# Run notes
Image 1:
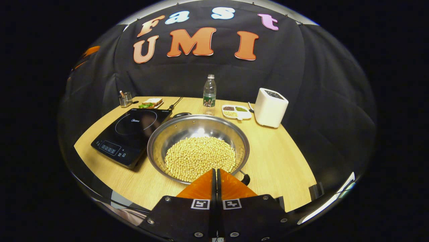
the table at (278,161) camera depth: 28.5 centimetres.
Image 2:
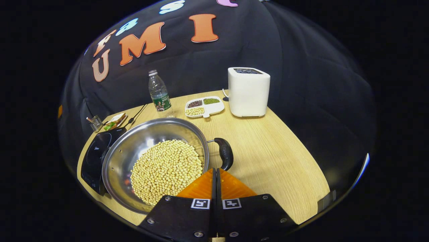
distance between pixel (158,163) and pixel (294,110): 79.9 centimetres.
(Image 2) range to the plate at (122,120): 41.9 centimetres.
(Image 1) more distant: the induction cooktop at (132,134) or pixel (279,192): The induction cooktop at (132,134).
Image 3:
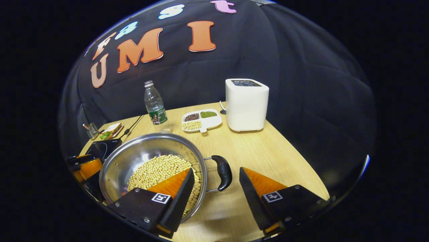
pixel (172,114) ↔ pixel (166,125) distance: 18.1 centimetres.
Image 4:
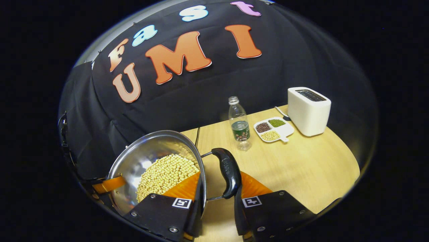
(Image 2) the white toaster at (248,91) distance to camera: 28.0 centimetres.
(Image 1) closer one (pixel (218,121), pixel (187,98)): Pixel (218,121).
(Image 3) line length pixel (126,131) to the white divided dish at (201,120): 36.0 centimetres.
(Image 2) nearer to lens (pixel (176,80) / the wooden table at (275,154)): The wooden table at (275,154).
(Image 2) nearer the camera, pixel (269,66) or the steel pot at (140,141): The steel pot at (140,141).
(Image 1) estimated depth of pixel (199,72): 70.4 centimetres.
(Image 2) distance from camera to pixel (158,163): 21.1 centimetres.
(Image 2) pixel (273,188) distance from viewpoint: 14.5 centimetres.
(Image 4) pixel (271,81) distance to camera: 56.9 centimetres.
